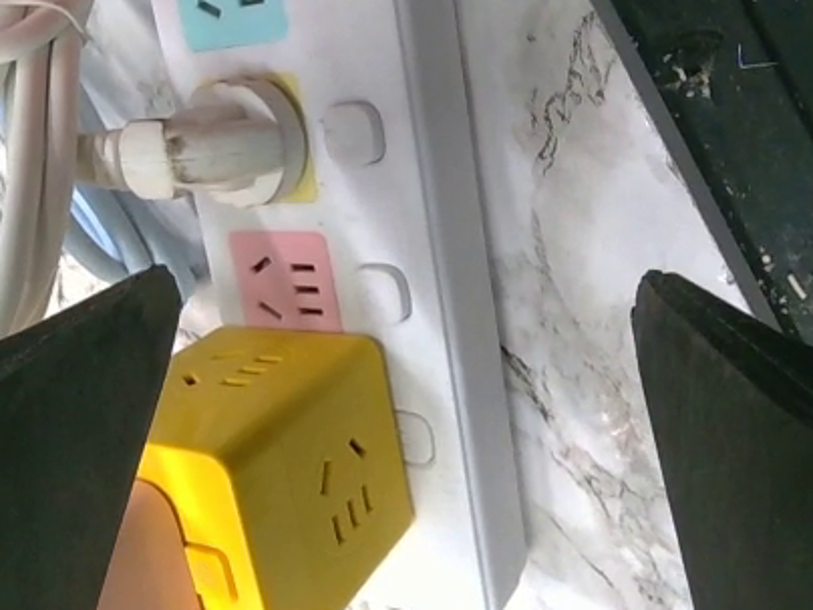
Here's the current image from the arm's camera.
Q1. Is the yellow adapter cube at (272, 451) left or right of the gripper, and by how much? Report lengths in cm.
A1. Should be 3.0 cm left.

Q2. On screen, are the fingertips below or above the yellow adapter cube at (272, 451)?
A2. In the image, the fingertips are above the yellow adapter cube at (272, 451).

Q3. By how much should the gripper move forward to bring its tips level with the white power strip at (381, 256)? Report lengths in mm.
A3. Around 35 mm to go.

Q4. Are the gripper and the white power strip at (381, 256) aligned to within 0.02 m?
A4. no

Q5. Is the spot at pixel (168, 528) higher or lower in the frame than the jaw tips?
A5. In the frame, the spot at pixel (168, 528) appears lower than the jaw tips.

